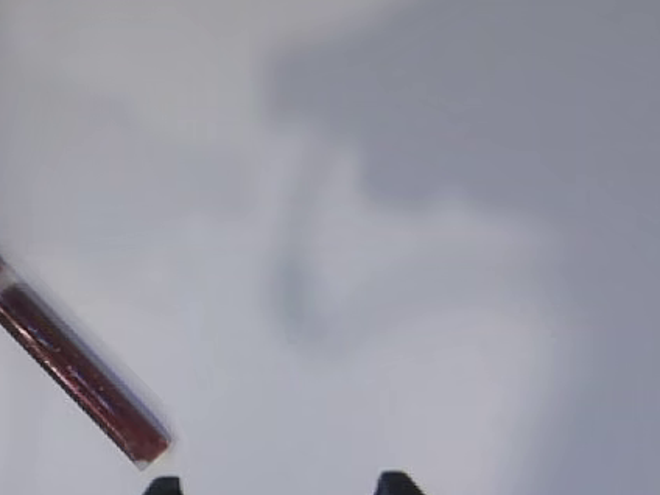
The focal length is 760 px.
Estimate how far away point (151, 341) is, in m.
0.296
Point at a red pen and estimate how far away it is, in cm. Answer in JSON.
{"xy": [33, 326], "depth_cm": 29.8}
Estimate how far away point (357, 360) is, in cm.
27.4
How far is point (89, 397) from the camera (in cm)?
29.4
